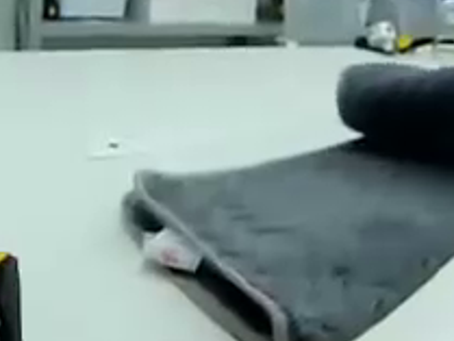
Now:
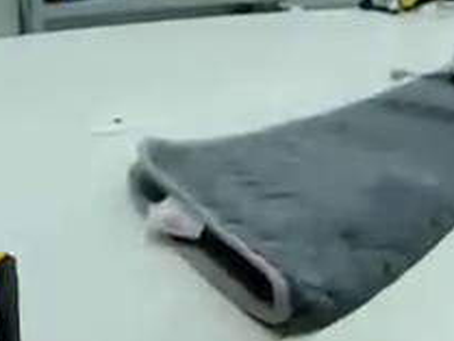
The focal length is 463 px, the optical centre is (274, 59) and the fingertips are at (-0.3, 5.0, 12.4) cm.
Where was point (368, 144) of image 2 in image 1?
[360, 183]
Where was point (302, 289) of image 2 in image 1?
[300, 322]
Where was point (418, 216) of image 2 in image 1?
[408, 255]
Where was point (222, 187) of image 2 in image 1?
[218, 220]
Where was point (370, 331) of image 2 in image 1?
out of view
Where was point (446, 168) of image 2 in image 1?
[435, 209]
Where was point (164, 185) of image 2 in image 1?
[160, 217]
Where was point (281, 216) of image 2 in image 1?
[276, 250]
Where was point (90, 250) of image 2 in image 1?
[85, 275]
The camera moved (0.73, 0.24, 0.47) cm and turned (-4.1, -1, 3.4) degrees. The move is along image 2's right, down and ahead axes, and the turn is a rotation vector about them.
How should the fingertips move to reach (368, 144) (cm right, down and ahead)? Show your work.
Match in image 1: (360, 183)
Lens distortion: small
With the camera's turn undone = (360, 183) rotated by (4.1, 1, -3.4) degrees = (373, 143)
Disparity in x = 373 - 368 = 5 px, too small to triangulate
Depth ≈ 32.1 cm
Right of the camera ≈ 6.7 cm
Down from the camera ≈ 6.1 cm
From the fingertips = (right, down, depth) - fingertips = (6.7, 6.1, 32.1) - (-0.3, 5.0, 12.4) = (7.0, 1.1, 19.7) cm
Between the fingers? no
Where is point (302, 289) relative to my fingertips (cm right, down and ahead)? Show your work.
Match in image 1: (300, 322)
Lens distortion: too large to triangulate
Depth ≈ 16.7 cm
Right of the camera ≈ 1.1 cm
Down from the camera ≈ 9.1 cm
From the fingertips = (right, down, depth) - fingertips = (1.1, 9.1, 16.7) - (-0.3, 5.0, 12.4) = (1.4, 4.1, 4.3) cm
Between the fingers? no
